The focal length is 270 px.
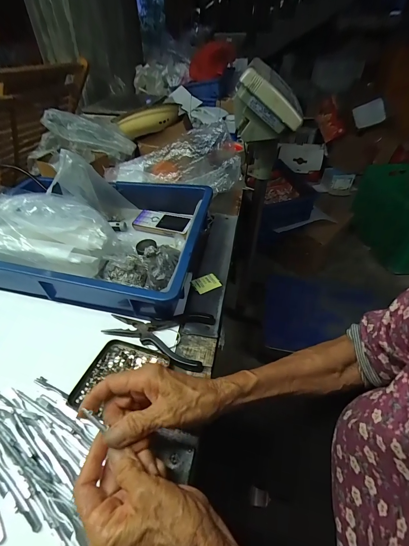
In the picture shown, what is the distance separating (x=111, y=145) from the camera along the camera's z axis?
32.76 inches

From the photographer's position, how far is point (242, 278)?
1.431 m

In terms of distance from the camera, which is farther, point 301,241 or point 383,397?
point 301,241

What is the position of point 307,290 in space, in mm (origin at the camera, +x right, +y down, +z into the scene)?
(422, 71, 1115)

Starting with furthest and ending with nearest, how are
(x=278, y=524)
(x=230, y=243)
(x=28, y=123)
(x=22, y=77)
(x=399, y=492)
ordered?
(x=28, y=123) > (x=22, y=77) > (x=230, y=243) > (x=278, y=524) > (x=399, y=492)

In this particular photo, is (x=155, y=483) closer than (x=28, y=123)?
Yes

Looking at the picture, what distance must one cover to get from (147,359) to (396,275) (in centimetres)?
153.7

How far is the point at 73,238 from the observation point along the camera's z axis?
1.501ft

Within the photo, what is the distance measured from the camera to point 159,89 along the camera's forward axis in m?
1.626

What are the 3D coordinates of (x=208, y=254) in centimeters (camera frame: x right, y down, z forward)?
(0.9, -3.6, 54.3)

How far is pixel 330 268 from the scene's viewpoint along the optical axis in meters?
1.510

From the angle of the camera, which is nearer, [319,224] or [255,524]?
[255,524]

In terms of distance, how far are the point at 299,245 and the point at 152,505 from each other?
129.3cm

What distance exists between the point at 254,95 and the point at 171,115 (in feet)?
1.083

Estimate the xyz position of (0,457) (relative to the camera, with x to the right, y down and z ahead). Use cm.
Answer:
(-21.2, 19.1, 28.3)

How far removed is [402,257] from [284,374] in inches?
57.15

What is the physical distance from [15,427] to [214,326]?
26.4 cm

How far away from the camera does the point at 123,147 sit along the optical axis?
2.742ft

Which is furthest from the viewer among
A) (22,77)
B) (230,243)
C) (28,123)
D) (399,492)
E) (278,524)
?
(28,123)

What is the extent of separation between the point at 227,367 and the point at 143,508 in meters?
0.981

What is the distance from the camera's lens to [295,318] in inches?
44.48

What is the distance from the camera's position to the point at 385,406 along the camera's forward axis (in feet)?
0.816

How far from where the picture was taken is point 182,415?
0.237 meters
